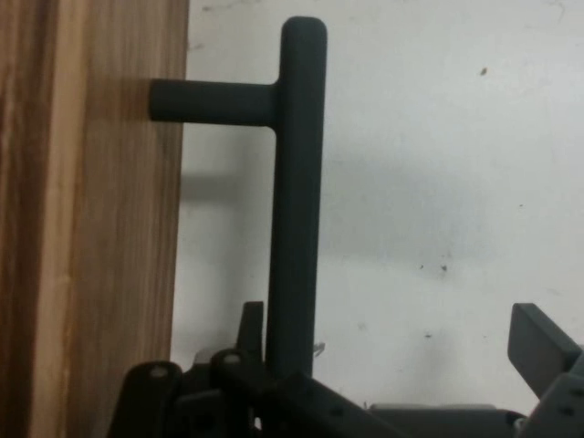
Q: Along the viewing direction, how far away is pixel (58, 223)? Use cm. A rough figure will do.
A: 12
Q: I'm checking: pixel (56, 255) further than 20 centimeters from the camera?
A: nope
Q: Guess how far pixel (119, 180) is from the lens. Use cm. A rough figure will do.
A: 15
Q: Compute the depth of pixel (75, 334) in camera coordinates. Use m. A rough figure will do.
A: 0.12
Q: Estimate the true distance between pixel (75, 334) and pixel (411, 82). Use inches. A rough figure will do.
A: 7
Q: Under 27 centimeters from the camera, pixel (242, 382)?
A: yep
